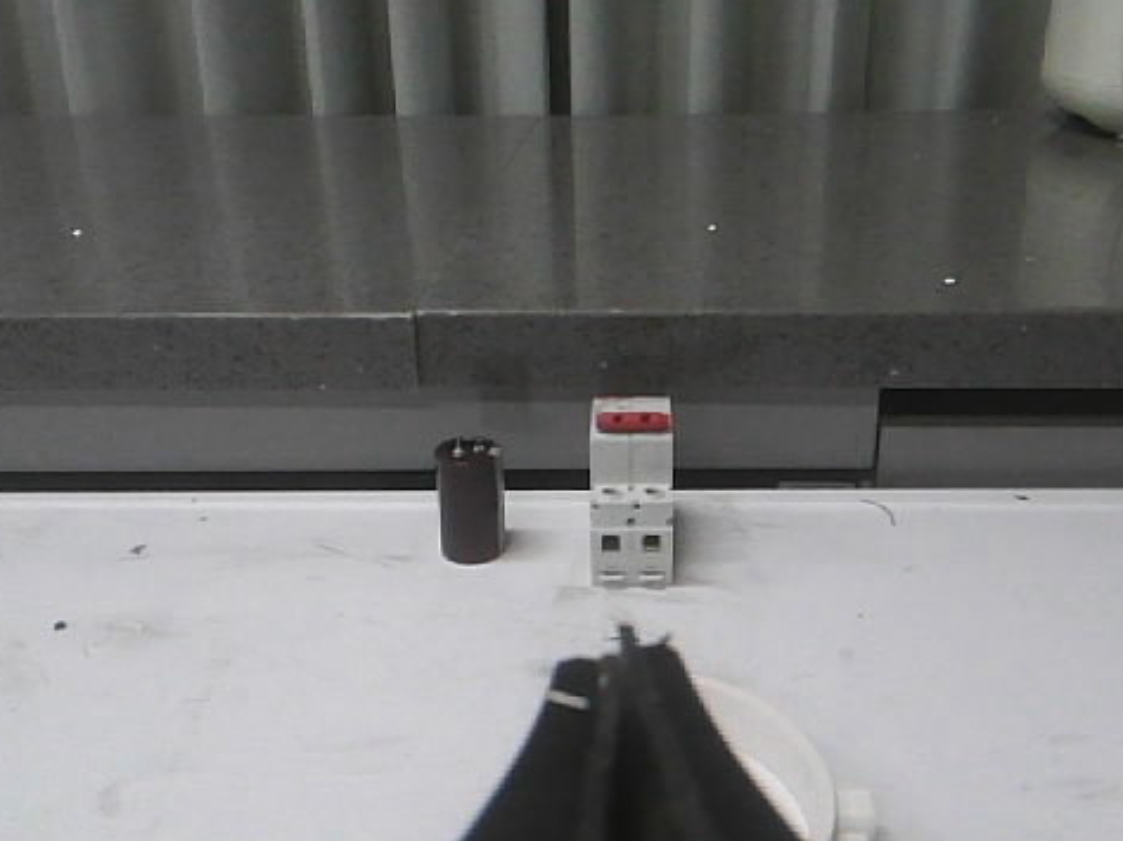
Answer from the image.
Q1. Determine the physical width of the cylinder @ (470, 498). (in centimeters)
A1. 2.8 cm

Q2. How long is the cylinder @ (470, 498) physically, in centimeters?
A2. 5.8 cm

